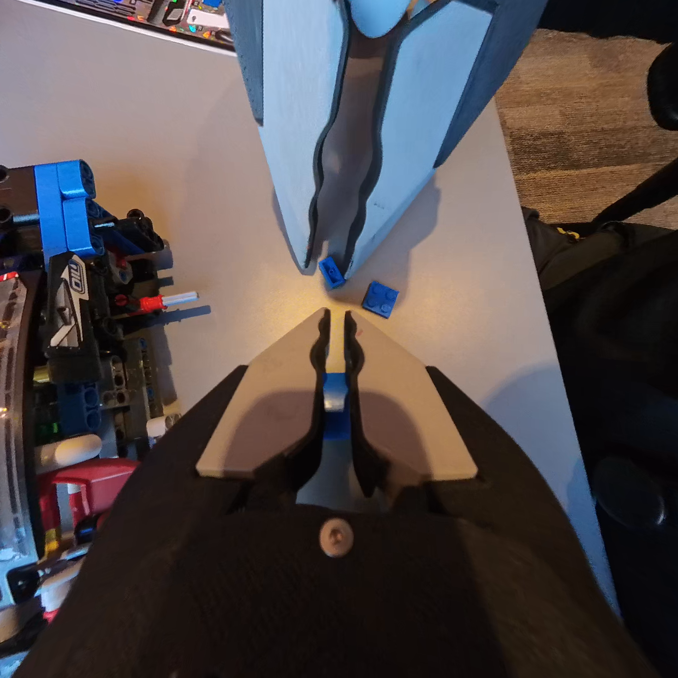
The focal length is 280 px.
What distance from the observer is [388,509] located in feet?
0.464

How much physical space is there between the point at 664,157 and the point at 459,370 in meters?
1.531

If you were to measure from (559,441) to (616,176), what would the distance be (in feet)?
4.391

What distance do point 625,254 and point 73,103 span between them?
1.218 ft

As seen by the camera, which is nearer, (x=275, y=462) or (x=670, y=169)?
(x=275, y=462)

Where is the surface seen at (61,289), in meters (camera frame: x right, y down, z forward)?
(-0.090, -0.016, 0.092)

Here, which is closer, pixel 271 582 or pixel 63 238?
pixel 271 582

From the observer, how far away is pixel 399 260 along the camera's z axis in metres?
0.164

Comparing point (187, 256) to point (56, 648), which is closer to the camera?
point (56, 648)

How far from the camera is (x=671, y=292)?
0.510 ft

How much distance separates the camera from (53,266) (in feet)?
0.303

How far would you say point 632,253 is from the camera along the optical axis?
207 millimetres

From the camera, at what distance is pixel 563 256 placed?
0.827ft

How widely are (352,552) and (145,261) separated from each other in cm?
16.0

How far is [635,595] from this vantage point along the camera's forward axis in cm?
13.9

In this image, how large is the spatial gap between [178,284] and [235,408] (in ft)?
0.345

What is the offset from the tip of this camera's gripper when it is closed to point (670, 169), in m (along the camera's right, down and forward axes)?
(0.415, -0.197, 0.204)

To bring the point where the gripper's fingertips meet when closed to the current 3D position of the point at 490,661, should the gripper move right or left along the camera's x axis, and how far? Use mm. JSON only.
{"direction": "right", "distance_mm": 20}

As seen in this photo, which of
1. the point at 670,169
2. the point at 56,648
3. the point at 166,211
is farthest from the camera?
the point at 670,169

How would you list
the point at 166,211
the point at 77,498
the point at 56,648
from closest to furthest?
1. the point at 56,648
2. the point at 77,498
3. the point at 166,211

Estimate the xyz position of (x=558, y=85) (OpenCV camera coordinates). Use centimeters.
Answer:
(78.8, -90.8, 102.0)

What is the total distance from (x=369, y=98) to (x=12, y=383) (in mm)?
218

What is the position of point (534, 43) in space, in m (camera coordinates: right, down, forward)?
(0.712, -1.077, 1.036)

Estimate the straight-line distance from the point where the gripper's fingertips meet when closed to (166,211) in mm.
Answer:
110

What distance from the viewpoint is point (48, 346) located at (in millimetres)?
84

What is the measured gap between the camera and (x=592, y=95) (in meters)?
1.025

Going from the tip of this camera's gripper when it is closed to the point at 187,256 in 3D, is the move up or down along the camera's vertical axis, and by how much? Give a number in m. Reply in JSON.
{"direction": "up", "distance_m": 0.030}
